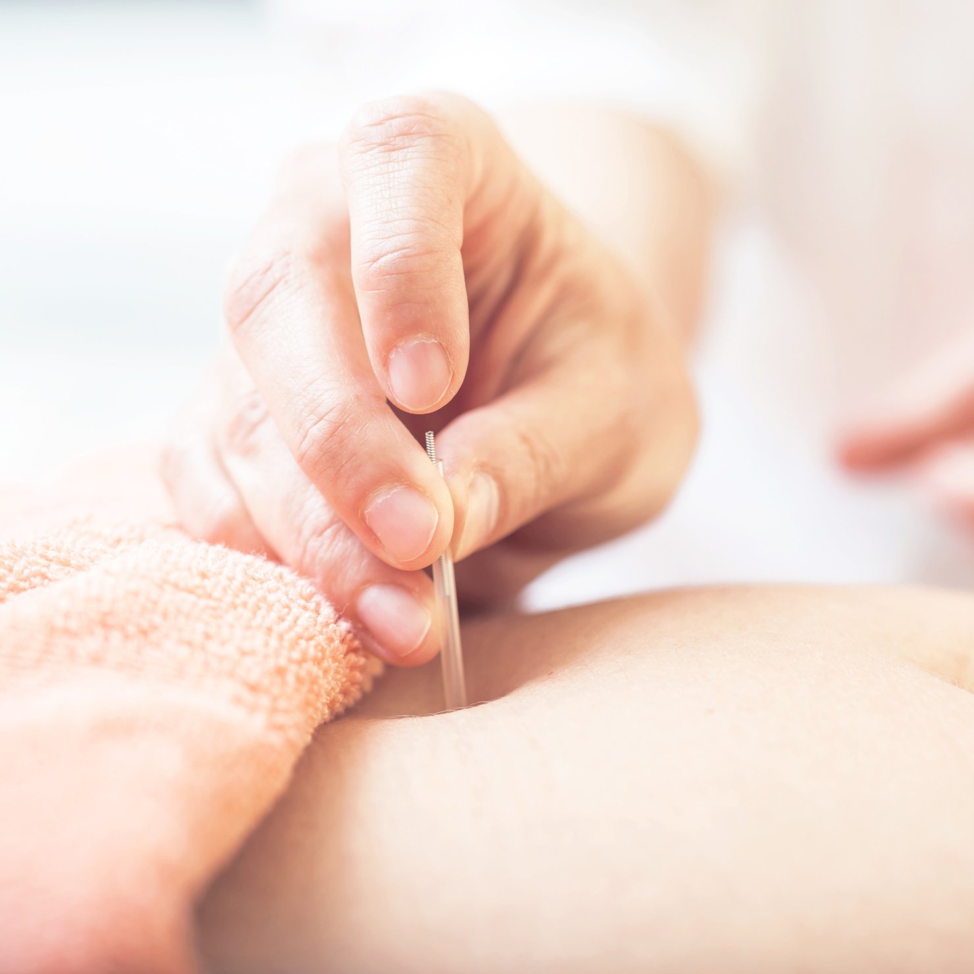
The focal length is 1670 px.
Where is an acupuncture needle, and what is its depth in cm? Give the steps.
Pixel: (449, 613)
Edge pixels: (429, 432), (455, 709)
Apparent size = sqrt((455 - 429)^2 + (709 - 432)^2) = 278 px
True size: about 4.2 cm
Depth = focal length * true size / apparent size = 1670 * 4.2 / 278 = 25.2 cm
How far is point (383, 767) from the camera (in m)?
0.223
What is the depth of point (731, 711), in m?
0.229
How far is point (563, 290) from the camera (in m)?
0.286
